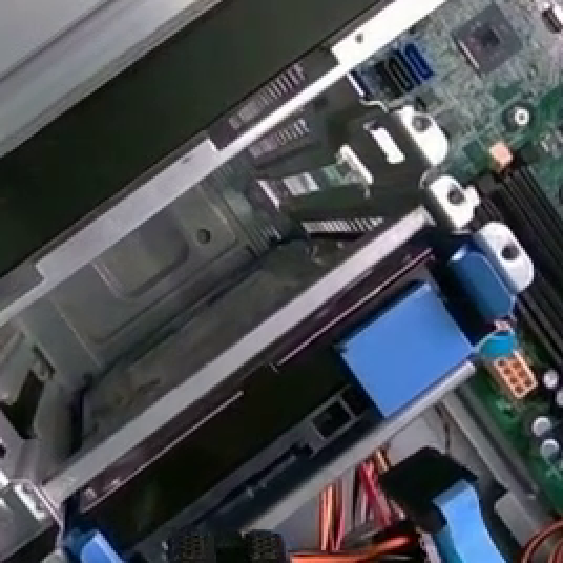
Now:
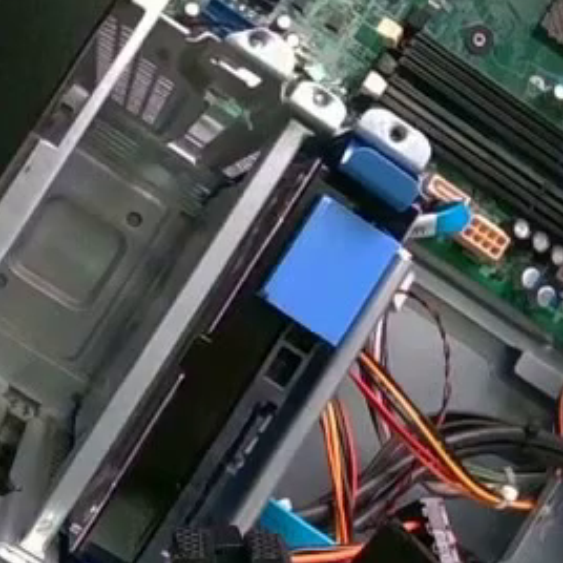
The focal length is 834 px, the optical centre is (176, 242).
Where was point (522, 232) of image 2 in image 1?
[550, 381]
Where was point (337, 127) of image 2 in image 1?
[458, 226]
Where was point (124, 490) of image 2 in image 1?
[145, 477]
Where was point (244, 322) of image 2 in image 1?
[312, 366]
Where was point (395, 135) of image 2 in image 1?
[507, 253]
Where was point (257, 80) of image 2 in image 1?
[400, 159]
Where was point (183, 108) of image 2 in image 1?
[299, 155]
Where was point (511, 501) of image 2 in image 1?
out of view
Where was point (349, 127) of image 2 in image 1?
[470, 231]
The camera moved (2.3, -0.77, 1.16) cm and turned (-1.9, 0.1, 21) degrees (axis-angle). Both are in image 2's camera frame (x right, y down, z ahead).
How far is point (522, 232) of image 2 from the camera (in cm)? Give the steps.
Same point in image 1: (550, 381)
Lens distortion: small
With the camera's turn undone = (550, 381) rotated by (1.9, -0.1, -21) degrees = (567, 211)
Parallax in x = 567 − 522 = 45 px
Pixels from centre = 567 − 176 = 391 px
Depth = (focal length × move right − pixels from centre × move ahead) / parallax = (834 × 2.3 − 391 × 1.16) / 45 = (1918.2 − 453.56) / 45 = 1464.64 / 45 = 32.5 cm
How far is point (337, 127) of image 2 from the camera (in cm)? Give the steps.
Same point in image 1: (458, 226)
Lens distortion: small
With the camera's turn undone = (458, 226) rotated by (1.9, -0.1, -21) degrees = (428, 99)
Parallax in x = 428 − 337 = 91 px
Pixels from centre = 428 − 176 = 252 px
Depth = (focal length × move right − pixels from centre × move ahead) / parallax = (834 × 2.3 − 252 × 1.16) / 91 = (1918.2 − 292.32) / 91 = 1625.88 / 91 = 17.9 cm
